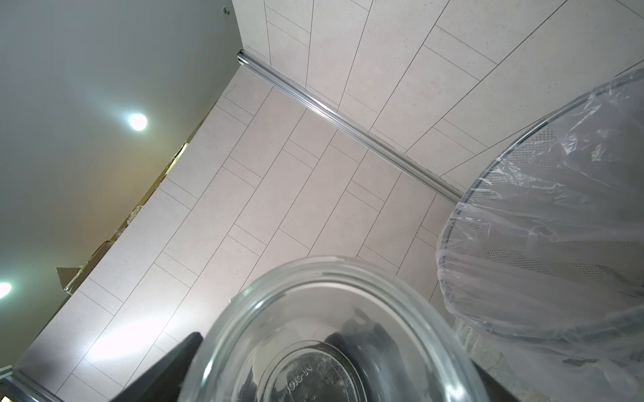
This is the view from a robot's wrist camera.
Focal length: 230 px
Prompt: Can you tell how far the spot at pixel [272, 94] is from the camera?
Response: 77.2 centimetres

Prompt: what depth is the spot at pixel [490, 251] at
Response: 32.1 centimetres

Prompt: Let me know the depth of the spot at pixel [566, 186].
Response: 28.8 centimetres

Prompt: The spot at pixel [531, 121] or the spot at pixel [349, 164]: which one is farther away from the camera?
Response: The spot at pixel [349, 164]

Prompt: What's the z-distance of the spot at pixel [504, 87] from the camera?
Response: 42.7 centimetres

